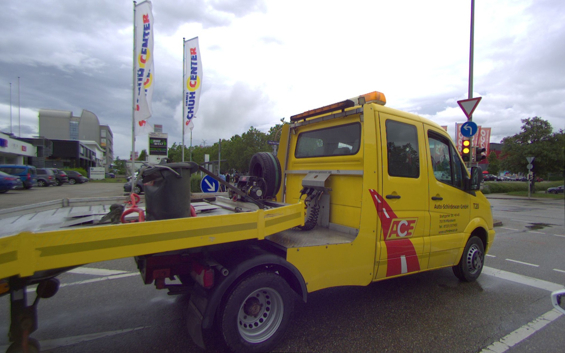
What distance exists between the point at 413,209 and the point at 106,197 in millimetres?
3721

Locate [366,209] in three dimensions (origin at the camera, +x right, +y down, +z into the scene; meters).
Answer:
(0.88, 0.31, 3.10)

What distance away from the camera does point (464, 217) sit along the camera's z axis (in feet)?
14.1

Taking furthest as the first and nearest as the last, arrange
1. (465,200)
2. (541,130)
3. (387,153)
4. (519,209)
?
(541,130) > (519,209) > (465,200) > (387,153)

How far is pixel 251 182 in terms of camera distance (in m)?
3.25

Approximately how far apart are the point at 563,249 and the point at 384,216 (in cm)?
631

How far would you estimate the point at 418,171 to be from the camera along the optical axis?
360cm

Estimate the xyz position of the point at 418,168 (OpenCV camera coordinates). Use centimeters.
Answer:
(166, -11, 359)

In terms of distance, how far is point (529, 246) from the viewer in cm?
666

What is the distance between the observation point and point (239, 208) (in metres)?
3.04

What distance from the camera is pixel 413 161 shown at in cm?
360

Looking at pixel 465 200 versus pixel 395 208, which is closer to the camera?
pixel 395 208

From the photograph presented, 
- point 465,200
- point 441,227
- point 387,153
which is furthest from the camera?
point 465,200

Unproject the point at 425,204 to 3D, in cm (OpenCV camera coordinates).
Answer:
(177, 32, 365)

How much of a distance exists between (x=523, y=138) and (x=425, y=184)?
1781 inches

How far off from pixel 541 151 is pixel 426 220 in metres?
42.6

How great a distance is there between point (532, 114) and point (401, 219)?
4719 centimetres

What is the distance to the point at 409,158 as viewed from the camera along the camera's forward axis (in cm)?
355

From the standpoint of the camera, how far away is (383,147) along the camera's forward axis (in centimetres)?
326

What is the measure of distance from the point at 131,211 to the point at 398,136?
3007 millimetres

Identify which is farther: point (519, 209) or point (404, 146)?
point (519, 209)

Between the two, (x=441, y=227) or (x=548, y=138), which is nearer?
(x=441, y=227)

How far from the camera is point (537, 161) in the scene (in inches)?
1400
